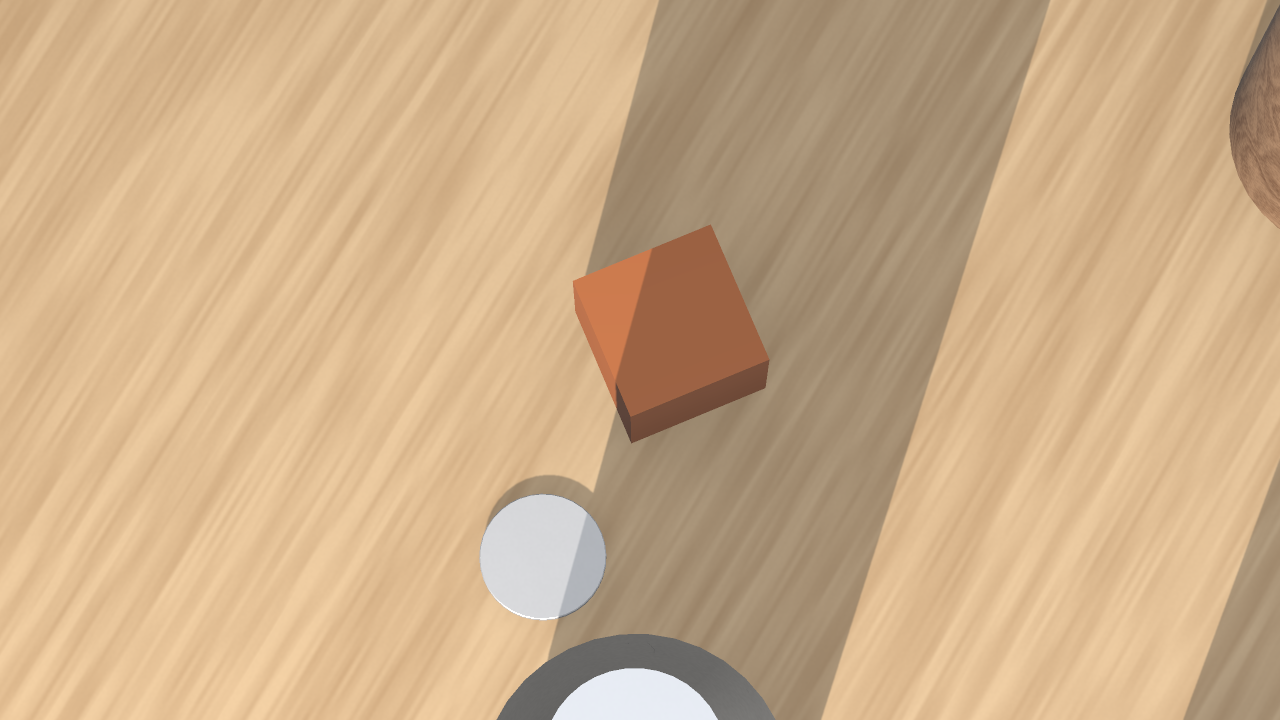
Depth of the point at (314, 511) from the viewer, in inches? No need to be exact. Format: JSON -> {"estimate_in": 34}
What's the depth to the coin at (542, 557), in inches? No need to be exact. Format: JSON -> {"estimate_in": 34}
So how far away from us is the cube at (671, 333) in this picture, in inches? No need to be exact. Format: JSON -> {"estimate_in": 33}
